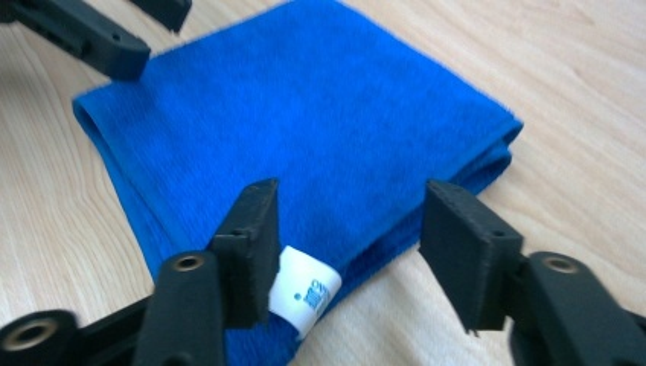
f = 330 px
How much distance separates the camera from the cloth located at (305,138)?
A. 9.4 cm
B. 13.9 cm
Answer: B
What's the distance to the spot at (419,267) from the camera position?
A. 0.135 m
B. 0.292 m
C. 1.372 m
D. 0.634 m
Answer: A
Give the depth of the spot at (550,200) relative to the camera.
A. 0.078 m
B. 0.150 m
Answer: B
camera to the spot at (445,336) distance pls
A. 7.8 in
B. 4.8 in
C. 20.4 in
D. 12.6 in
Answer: B
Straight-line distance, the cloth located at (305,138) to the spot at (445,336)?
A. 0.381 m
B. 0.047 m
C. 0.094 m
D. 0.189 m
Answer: C
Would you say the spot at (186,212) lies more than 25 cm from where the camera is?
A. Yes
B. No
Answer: B
